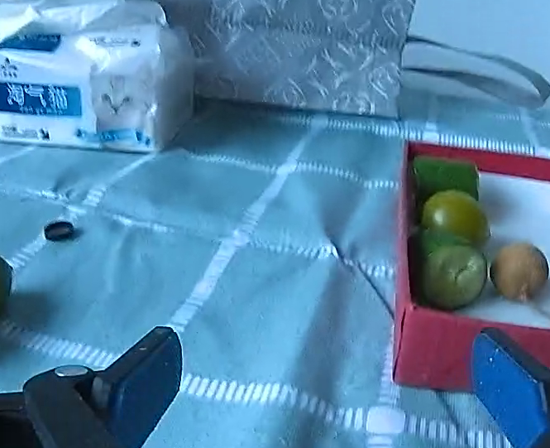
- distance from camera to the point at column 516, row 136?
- 504 millimetres
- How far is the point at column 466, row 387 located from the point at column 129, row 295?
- 145 millimetres
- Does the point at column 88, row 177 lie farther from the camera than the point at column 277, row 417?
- yes
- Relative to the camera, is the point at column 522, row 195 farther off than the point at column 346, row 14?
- no
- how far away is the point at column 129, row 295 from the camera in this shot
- 265 millimetres
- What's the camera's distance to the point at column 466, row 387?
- 215 millimetres
